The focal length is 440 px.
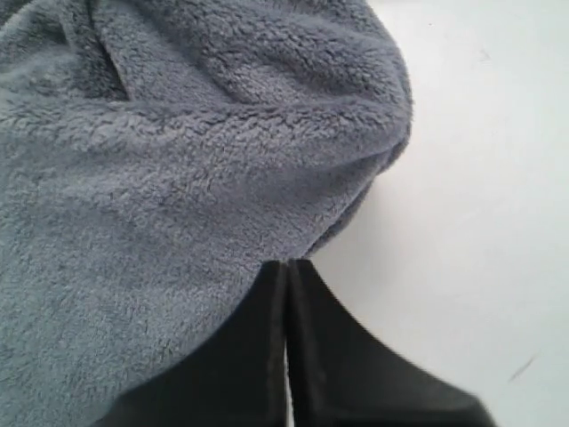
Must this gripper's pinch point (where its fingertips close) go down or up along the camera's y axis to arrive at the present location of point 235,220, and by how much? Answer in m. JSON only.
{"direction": "up", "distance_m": 0.022}

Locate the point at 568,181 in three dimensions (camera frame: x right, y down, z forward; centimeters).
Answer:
(15.6, -0.6, 24.1)

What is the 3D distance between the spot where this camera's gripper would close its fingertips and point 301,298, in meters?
0.03

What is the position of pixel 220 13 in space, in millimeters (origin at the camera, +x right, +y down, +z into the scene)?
(-21, -61, 150)

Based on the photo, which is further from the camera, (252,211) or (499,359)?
(499,359)

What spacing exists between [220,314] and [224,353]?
0.336 ft

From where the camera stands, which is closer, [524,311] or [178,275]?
[178,275]

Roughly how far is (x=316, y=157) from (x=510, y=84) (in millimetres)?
159

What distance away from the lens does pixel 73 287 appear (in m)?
0.17

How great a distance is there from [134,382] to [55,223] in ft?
0.23

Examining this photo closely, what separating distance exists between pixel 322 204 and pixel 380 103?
0.04m

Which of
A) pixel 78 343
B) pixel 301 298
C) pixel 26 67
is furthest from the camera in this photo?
pixel 26 67

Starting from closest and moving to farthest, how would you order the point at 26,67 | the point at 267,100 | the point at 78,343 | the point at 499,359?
the point at 267,100
the point at 78,343
the point at 26,67
the point at 499,359

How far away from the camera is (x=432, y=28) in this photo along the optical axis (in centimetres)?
25.0

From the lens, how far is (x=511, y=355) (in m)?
0.24

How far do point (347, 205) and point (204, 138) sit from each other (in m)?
0.06

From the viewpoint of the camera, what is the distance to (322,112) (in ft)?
0.47

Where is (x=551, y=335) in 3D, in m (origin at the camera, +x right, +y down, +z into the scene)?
(0.144, 0.076, 0.237)

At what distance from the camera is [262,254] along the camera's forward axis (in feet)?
0.53

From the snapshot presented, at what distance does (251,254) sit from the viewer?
162 millimetres

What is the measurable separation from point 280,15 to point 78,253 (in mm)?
116

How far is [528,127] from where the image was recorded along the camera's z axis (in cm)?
24.4

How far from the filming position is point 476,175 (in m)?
0.24

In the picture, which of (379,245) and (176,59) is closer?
(176,59)

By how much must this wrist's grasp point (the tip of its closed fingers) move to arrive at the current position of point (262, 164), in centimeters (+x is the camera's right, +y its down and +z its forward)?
(-0.8, -4.2, 2.4)

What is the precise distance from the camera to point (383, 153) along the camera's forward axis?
16.3 centimetres

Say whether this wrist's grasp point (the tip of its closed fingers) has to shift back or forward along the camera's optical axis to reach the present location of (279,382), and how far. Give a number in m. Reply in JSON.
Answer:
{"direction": "back", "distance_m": 0.058}
